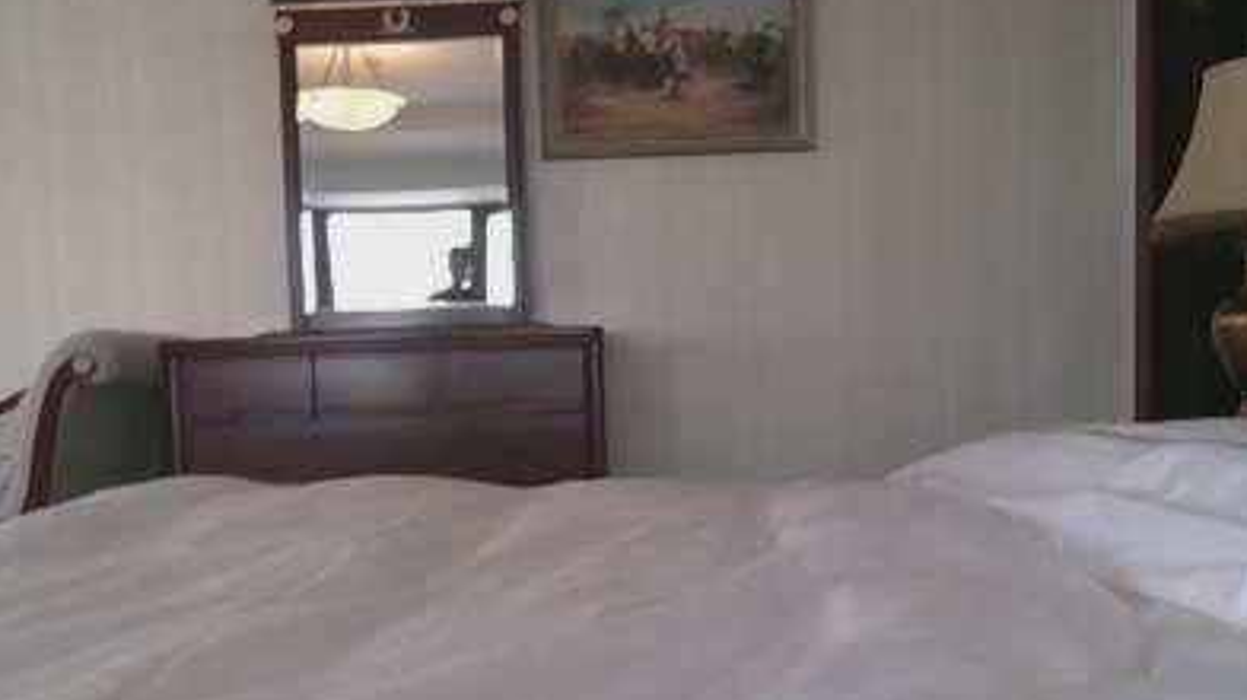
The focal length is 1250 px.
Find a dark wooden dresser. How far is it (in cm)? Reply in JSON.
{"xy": [481, 402], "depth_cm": 326.0}
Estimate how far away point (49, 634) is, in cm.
78.9
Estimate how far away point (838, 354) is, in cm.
374.0
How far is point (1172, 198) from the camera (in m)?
2.458
